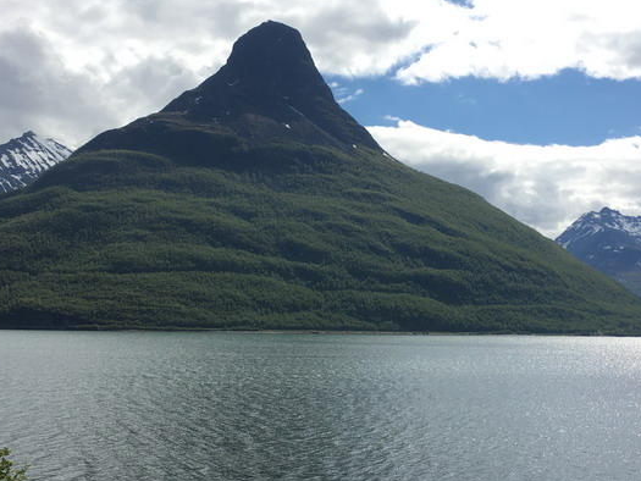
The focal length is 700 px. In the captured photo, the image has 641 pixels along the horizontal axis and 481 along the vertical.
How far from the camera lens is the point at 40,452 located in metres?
69.3

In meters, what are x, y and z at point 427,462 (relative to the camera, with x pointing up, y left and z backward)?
(-23.33, -11.24, -72.62)

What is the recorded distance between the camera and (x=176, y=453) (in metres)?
71.7

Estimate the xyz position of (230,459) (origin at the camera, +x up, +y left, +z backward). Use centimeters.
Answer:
(-2230, 915, -7006)

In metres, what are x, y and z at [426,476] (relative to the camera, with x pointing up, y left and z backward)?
(-22.83, -10.21, -66.63)

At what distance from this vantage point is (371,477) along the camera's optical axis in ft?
214

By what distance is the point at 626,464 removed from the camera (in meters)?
75.7

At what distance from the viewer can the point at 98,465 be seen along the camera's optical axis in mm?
64889

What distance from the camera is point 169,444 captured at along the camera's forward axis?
75.6 m

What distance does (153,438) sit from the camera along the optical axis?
258 ft

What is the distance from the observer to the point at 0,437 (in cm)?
7484

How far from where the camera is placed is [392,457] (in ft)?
243
